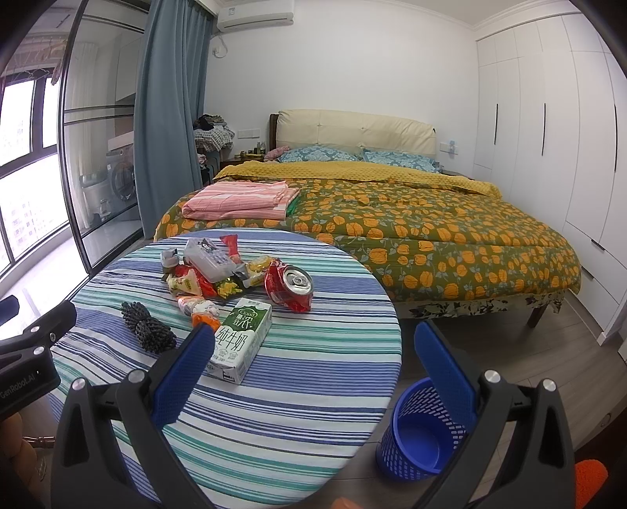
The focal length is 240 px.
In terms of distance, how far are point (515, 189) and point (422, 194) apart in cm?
152.7

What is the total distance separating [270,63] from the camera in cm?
192.9

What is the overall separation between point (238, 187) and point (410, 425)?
3.154ft

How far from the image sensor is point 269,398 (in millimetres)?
238

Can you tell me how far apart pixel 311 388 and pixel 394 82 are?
2.777 meters

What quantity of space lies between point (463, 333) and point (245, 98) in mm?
2809

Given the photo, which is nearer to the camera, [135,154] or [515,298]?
[515,298]

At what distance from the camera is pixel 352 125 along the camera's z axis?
209.4cm

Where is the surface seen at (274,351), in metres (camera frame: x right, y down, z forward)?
(-0.052, 0.124, 0.303)

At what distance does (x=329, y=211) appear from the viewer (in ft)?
2.439

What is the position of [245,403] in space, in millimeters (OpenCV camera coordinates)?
(-76, 162, 230)

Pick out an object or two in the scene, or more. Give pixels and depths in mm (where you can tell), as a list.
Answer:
- striped cloth [298, 391]: 249 mm
- crushed red can [292, 287]: 348 mm
- orange-flowered quilt [411, 235]: 666 mm
- blue mesh bin [422, 431]

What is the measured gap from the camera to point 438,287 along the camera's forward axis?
0.602 m

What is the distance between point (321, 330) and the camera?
0.342 m

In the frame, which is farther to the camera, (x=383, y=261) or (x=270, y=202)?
(x=270, y=202)

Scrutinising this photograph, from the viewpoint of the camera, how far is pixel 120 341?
27.4 cm

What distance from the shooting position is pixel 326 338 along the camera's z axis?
32.8 cm
